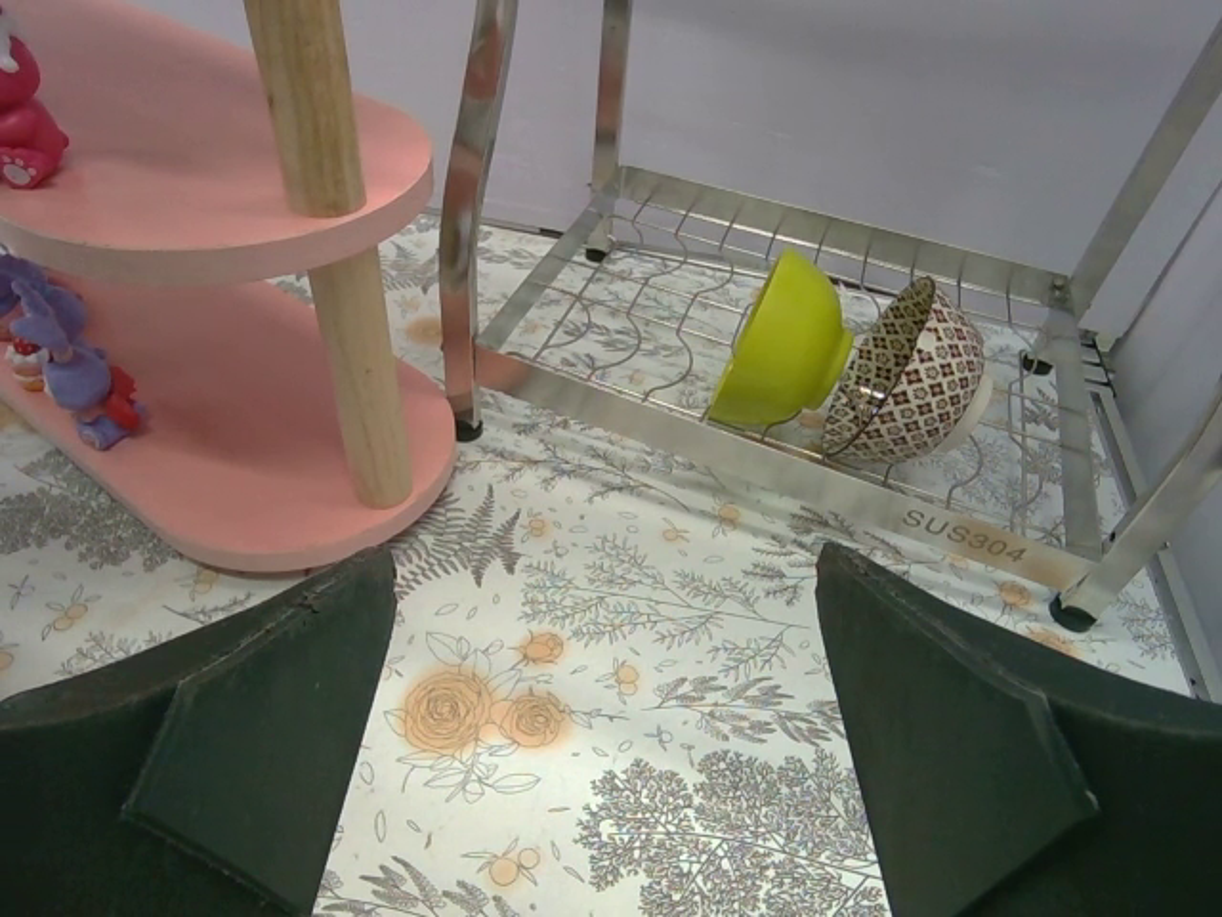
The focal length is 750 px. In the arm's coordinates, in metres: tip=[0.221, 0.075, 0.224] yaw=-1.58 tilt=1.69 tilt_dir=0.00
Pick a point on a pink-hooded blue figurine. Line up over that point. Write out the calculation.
Pink-hooded blue figurine: pixel (96, 390)
Spot straight below the gripper: (569, 911)
Gap right in the image ≈ -0.265 m
Gap up in the image ≈ 0.217 m
Image right, in the arm's axes = (cos(yaw), sin(yaw)) = (cos(-1.58), sin(-1.58)) = (-0.009, -1.000)
Image up, in the arm's axes = (-sin(yaw), cos(yaw)) = (1.000, -0.009)
Move = gap right · image right + gap up · image up = -0.265 · (-0.009, -1.000) + 0.217 · (1.000, -0.009) = (0.219, 0.263) m
New position = tip + move = (0.221, 0.075) + (0.219, 0.263) = (0.440, 0.338) m
Distance to move = √(0.219² + 0.263²) = 0.342 m
Lined up to begin with (within 0.02 m)? 0.342 ≥ 0.02, so no
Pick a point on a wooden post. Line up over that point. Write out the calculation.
Wooden post: pixel (294, 33)
Spot straight below the gripper: (569, 911)
Gap right in the image ≈ -0.107 m
Gap up in the image ≈ 0.174 m
Image right, in the arm's axes = (cos(yaw), sin(yaw)) = (cos(-1.58), sin(-1.58)) = (-0.009, -1.000)
Image up, in the arm's axes = (-sin(yaw), cos(yaw)) = (1.000, -0.009)
Move = gap right · image right + gap up · image up = -0.107 · (-0.009, -1.000) + 0.174 · (1.000, -0.009) = (0.175, 0.105) m
New position = tip + move = (0.221, 0.075) + (0.175, 0.105) = (0.396, 0.180) m
Distance to move = √(0.175² + 0.105²) = 0.204 m
Lined up to begin with (within 0.02 m)? 0.204 ≥ 0.02, so no
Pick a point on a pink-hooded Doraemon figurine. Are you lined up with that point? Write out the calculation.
Pink-hooded Doraemon figurine: pixel (31, 138)
Spot straight below the gripper: (569, 911)
Gap right in the image ≈ -0.219 m
Gap up in the image ≈ 0.189 m
Image right, in the arm's axes = (cos(yaw), sin(yaw)) = (cos(-1.58), sin(-1.58)) = (-0.009, -1.000)
Image up, in the arm's axes = (-sin(yaw), cos(yaw)) = (1.000, -0.009)
Move = gap right · image right + gap up · image up = -0.219 · (-0.009, -1.000) + 0.189 · (1.000, -0.009) = (0.191, 0.217) m
New position = tip + move = (0.221, 0.075) + (0.191, 0.217) = (0.412, 0.292) m
Distance to move = √(0.191² + 0.217²) = 0.289 m
Lined up (within 0.02 m)? 0.289 ≥ 0.02, so no
